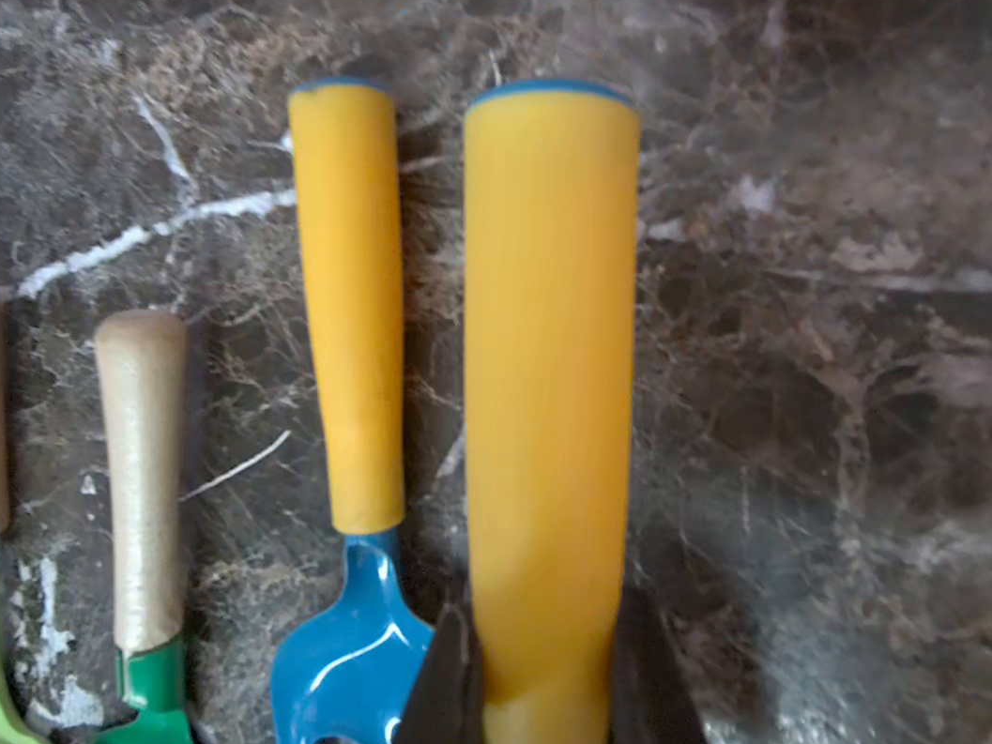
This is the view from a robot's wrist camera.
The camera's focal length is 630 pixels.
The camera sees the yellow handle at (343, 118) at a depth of 14.7 centimetres.
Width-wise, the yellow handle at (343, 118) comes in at 2.3 centimetres.
